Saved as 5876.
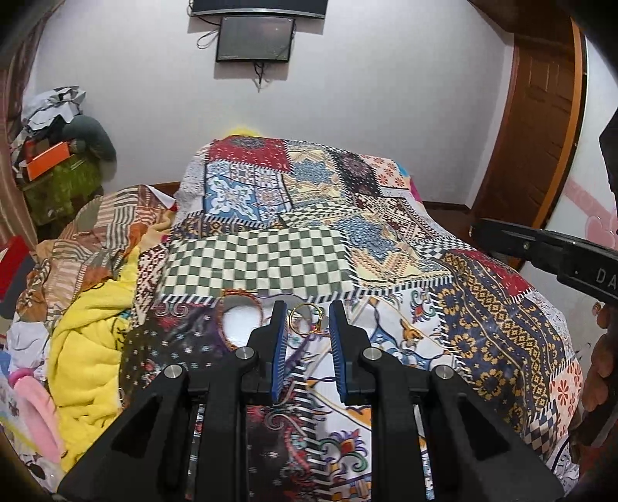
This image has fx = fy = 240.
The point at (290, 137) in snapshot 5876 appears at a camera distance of 52.9 in.
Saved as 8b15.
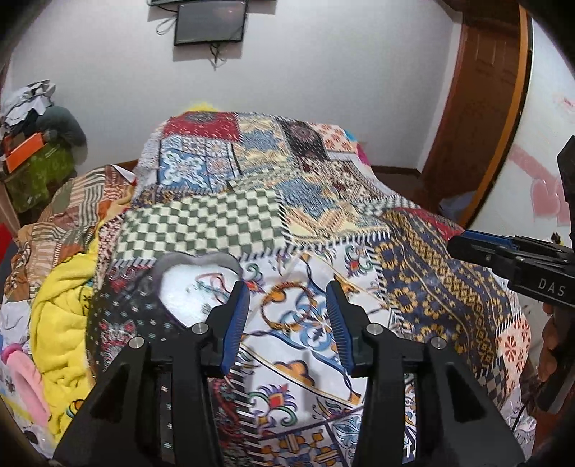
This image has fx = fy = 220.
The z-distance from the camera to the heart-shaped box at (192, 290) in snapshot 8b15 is 8.2 in.
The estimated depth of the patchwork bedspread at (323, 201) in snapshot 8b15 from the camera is 15.1 in.
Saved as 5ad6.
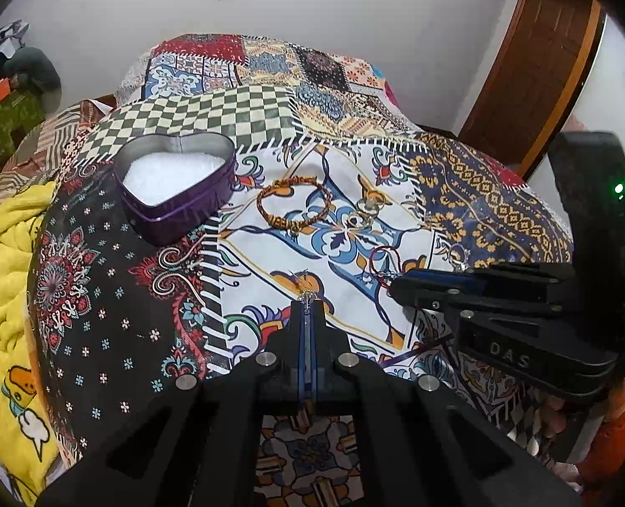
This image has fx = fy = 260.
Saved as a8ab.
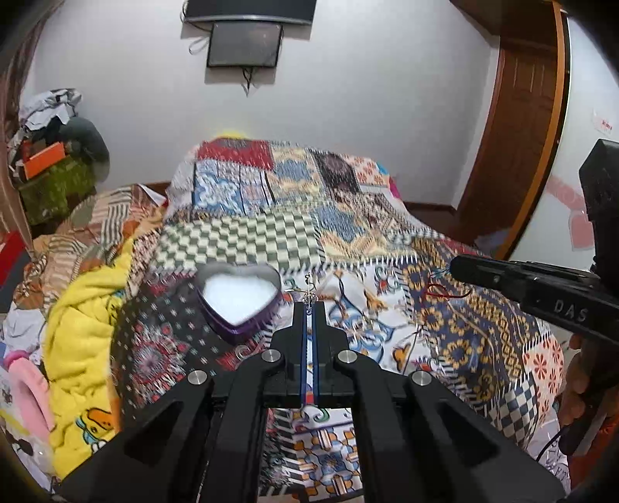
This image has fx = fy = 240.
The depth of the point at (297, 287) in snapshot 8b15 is 9.9 in.
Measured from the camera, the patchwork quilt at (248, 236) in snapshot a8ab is 13.8 in away.
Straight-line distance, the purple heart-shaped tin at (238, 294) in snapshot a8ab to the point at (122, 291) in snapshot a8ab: 9.9 in.
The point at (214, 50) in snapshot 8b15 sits 35.6 in from the camera.
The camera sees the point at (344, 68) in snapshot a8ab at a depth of 45.9 in.
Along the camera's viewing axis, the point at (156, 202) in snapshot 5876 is 28.9 in out.
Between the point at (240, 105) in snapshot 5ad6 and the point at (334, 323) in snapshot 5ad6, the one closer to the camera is the point at (334, 323) in snapshot 5ad6.
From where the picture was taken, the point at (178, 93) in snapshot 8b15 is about 40.5 in away.
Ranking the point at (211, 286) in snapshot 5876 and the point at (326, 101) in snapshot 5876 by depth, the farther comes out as the point at (326, 101) in snapshot 5876.
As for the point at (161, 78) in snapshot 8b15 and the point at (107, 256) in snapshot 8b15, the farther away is the point at (161, 78) in snapshot 8b15.
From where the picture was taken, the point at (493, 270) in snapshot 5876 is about 12.6 in away.
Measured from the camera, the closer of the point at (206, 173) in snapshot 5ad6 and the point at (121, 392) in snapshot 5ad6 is the point at (121, 392) in snapshot 5ad6.
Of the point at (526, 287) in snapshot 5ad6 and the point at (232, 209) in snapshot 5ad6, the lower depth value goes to the point at (526, 287) in snapshot 5ad6.
